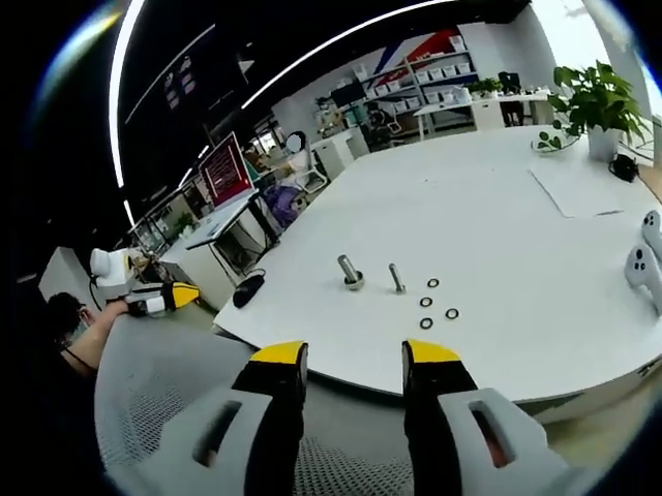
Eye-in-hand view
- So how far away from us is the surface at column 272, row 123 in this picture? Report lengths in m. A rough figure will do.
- It's 5.72 meters away.
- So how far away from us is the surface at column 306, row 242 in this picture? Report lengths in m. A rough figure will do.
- It's 0.64 meters away.
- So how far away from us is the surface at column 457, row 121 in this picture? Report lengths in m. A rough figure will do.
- It's 4.05 meters away.
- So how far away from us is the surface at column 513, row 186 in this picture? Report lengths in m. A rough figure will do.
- It's 0.42 meters away.
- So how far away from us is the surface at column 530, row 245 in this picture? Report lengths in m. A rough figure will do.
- It's 0.28 meters away.
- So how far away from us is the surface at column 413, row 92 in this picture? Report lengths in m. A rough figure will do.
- It's 4.40 meters away.
